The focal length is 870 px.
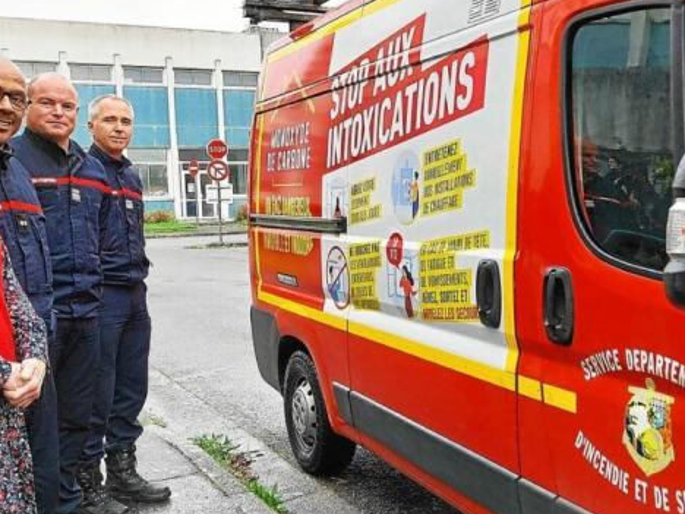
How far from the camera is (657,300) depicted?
7.13 feet

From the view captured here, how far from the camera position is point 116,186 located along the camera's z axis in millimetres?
4225

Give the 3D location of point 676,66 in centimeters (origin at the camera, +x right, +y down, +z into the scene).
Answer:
(85, -48, 216)

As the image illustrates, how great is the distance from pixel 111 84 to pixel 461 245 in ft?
130

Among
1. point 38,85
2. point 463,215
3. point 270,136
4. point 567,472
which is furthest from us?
point 270,136

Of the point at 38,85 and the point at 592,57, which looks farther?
the point at 38,85

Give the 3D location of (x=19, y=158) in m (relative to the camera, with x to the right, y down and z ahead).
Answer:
(-1.31, -0.40, 3.59)

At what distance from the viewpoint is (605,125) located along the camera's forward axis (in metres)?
2.44

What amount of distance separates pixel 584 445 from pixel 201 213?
3919 cm

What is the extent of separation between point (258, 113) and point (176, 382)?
285 cm

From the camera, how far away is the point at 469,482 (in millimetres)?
3126

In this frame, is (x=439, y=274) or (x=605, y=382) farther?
(x=439, y=274)

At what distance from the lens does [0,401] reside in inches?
99.3

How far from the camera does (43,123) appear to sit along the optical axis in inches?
143

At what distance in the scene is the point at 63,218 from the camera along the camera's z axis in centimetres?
365

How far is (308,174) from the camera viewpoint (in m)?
4.60

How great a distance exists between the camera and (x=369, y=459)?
5165mm

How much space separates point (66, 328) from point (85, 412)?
0.38m

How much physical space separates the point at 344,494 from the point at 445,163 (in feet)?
7.09

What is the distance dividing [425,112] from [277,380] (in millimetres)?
2369

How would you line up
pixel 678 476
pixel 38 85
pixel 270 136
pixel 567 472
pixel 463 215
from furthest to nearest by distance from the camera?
pixel 270 136 → pixel 38 85 → pixel 463 215 → pixel 567 472 → pixel 678 476

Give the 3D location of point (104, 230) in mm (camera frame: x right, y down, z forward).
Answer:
(-1125, -125, 4159)

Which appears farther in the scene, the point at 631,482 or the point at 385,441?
the point at 385,441
